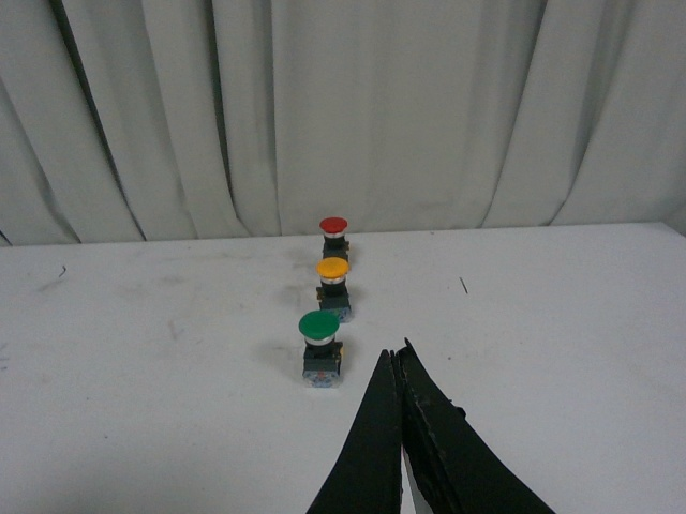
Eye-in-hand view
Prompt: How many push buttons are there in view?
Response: Three

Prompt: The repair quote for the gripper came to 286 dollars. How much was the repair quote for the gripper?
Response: 286 dollars

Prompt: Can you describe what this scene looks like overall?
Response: Three push buttons with coloured caps, one red, one yellow-orange and one green, stand in a line on a white, slightly marked surface. Pale grey curtains hang behind it, and the black tips of a gripper reach in from the bottom of the picture.

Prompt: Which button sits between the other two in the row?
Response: The yellow-orange button is between the red one and the green one.

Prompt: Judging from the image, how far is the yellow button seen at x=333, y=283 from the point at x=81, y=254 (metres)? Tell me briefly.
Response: Around 0.460 m, point to point.

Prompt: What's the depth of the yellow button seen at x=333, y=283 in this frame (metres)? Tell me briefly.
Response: Approximately 0.478 m.

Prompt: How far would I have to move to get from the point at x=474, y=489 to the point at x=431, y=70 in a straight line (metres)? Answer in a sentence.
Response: The distance is about 0.577 m.

